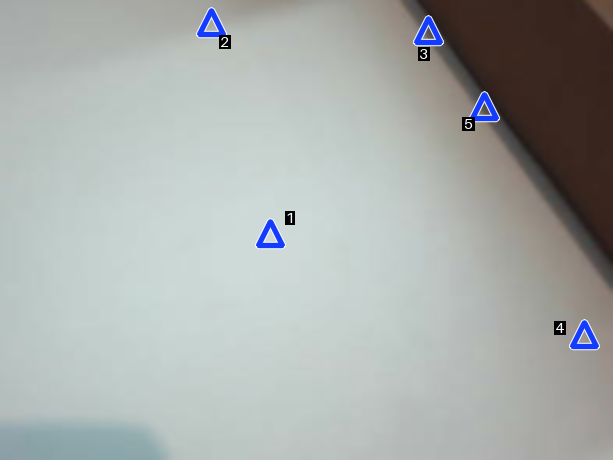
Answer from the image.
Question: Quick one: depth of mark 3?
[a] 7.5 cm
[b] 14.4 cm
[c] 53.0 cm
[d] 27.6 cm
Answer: [d]

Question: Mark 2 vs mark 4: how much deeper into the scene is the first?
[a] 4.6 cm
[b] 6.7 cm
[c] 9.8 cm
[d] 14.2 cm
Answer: [a]

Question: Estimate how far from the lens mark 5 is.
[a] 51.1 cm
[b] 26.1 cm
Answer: [b]

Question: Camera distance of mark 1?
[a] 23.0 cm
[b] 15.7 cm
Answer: [a]

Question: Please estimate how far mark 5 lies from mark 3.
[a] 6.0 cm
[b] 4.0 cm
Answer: [b]

